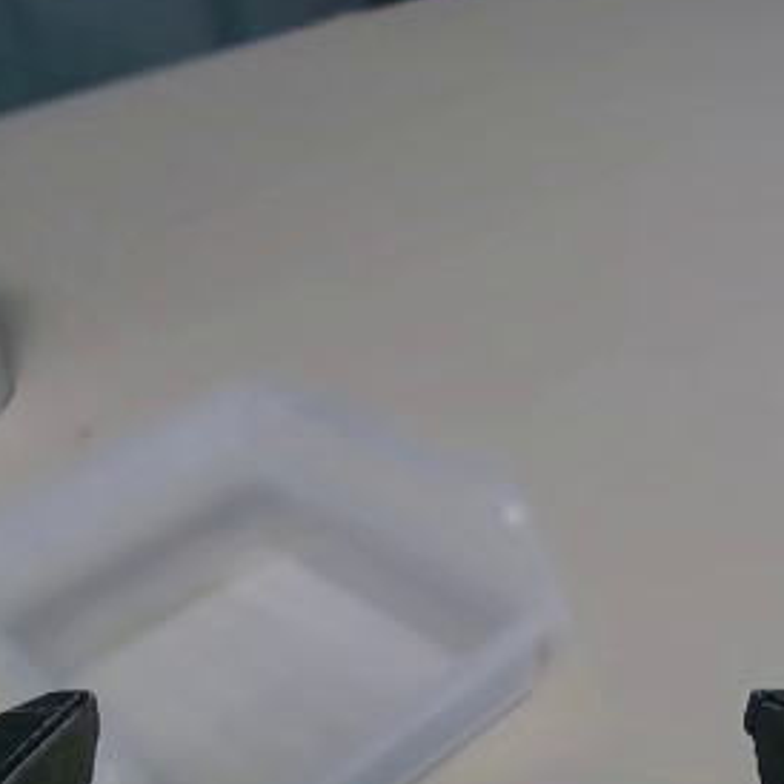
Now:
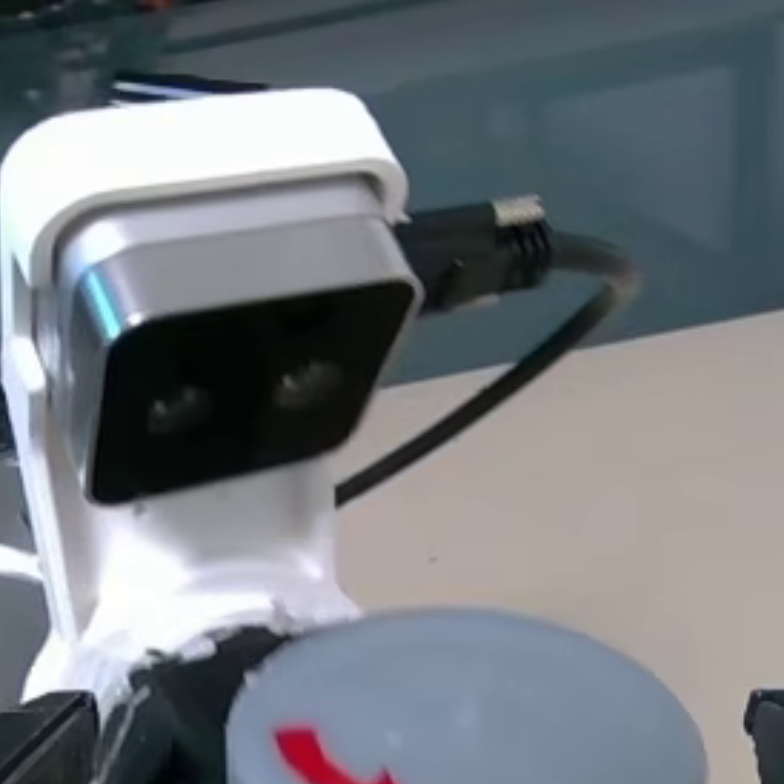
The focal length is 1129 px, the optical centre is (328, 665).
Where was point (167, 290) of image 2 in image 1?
out of view
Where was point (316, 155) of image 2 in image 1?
out of view
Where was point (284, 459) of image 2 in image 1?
out of view
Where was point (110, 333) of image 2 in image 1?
out of view
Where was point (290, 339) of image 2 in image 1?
out of view
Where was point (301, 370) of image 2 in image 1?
out of view
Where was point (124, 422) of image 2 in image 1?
out of view
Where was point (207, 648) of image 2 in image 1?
out of view
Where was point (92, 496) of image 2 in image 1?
out of view
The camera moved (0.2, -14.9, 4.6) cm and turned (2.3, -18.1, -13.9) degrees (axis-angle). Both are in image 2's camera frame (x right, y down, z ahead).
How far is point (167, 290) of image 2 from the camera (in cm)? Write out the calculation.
Match in image 1: out of view, so can't triangulate
Estimated depth ≈ 13.7 cm
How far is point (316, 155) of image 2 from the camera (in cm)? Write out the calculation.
Match in image 1: out of view, so can't triangulate
Estimated depth ≈ 14.8 cm
